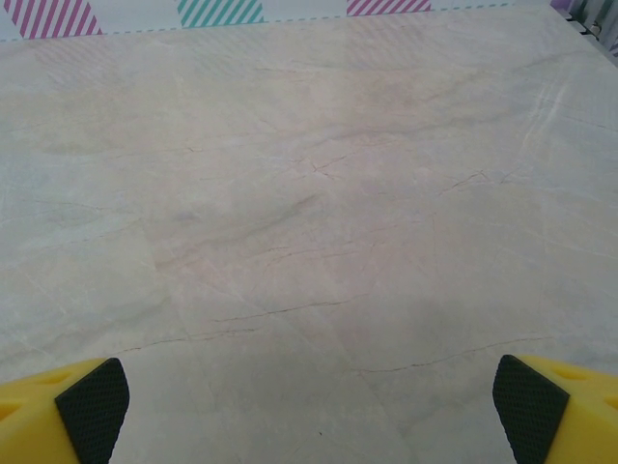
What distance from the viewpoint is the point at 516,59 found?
12.15 inches

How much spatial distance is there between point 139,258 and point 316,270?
9.5 centimetres

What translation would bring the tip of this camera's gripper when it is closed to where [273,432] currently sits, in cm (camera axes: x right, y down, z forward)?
(-1.3, 4.2, 5.2)

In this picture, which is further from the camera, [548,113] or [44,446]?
[548,113]

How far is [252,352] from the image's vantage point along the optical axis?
16.6 cm

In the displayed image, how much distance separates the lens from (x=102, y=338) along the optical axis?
17.4 cm

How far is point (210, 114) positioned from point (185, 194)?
83mm

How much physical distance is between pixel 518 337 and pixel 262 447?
116 mm

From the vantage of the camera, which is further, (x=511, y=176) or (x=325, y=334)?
(x=511, y=176)

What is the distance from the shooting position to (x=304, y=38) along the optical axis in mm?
351

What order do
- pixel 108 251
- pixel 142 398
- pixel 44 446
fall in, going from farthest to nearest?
pixel 108 251 → pixel 142 398 → pixel 44 446

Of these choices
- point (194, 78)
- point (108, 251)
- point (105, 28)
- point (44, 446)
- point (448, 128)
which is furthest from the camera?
point (105, 28)

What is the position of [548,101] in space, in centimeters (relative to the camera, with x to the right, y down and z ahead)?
(17.6, -9.5, 27.0)

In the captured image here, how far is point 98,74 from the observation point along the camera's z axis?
330 millimetres

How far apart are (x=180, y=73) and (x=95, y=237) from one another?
0.580 ft

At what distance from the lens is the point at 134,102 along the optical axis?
29.8cm

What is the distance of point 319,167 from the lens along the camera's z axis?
0.783 ft

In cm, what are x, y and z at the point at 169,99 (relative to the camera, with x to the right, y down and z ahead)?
(-10.7, -10.6, 29.9)

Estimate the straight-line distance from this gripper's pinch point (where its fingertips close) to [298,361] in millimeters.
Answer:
72

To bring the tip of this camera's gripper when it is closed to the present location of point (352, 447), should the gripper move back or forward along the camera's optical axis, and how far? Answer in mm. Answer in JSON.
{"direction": "forward", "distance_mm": 48}

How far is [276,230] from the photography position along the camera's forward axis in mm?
208

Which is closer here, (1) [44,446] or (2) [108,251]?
(1) [44,446]

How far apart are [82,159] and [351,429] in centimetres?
24.0

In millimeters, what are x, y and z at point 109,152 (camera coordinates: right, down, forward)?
(-135, -56, 260)

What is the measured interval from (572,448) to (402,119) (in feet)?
0.762

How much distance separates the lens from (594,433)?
2.43 inches

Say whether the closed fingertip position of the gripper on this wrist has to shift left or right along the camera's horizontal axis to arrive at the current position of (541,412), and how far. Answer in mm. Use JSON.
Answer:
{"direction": "right", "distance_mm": 46}
